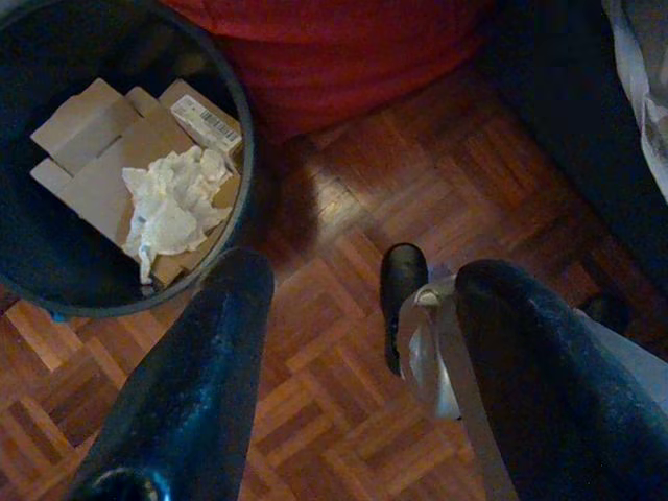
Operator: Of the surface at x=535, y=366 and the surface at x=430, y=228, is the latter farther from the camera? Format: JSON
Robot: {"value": true}
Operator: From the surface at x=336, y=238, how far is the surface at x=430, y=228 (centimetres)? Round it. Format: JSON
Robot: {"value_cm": 14}
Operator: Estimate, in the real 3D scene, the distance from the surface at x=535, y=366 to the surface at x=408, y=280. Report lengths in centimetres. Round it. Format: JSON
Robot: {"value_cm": 54}
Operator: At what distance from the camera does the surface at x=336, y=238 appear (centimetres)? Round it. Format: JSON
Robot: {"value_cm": 65}
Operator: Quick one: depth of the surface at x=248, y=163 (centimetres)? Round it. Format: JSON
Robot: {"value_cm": 37}
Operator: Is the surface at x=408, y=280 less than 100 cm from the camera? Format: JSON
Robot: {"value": true}
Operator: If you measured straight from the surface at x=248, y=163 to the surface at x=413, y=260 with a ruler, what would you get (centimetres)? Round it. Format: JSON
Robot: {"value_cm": 33}
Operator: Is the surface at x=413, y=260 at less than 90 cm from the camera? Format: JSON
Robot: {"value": true}
